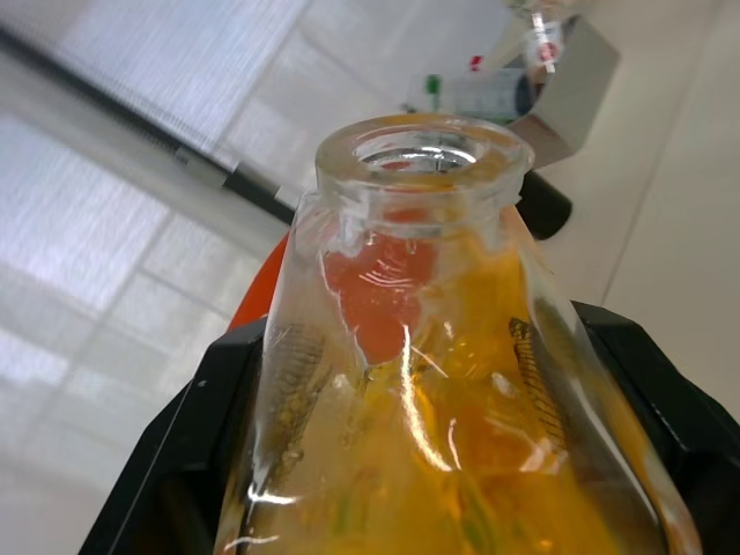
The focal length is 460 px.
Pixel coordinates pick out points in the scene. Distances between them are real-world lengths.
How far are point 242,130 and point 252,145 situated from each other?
2.9 cm

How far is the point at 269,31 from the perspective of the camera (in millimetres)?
761

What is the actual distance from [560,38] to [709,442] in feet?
1.330

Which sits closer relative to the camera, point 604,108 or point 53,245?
point 604,108

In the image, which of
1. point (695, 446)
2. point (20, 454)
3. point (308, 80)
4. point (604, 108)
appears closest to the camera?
point (695, 446)

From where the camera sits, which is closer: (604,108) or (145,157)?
(604,108)

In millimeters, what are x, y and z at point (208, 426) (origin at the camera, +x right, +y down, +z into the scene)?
(-22, 20, 62)

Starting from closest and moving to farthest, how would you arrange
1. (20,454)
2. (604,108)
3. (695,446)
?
1. (695,446)
2. (604,108)
3. (20,454)

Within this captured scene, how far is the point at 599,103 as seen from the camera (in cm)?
37.9

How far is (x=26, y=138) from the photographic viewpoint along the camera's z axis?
24.85 inches

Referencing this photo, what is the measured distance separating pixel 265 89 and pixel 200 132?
13.1cm

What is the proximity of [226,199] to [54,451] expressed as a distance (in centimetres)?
42.4

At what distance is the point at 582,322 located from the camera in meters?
0.076

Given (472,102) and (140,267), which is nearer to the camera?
(472,102)

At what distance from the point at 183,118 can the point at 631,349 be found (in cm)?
76.4

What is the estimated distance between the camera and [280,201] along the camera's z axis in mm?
743

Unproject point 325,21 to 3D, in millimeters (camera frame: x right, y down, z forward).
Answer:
(-77, -451, 796)

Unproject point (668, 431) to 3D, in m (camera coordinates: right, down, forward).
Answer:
(0.041, 0.021, 0.061)

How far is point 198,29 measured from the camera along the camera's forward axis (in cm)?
72.1

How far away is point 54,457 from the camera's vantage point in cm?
61.7

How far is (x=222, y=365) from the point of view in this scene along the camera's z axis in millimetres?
70

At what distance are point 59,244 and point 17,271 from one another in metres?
0.062

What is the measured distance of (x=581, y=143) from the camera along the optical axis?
14.60 inches
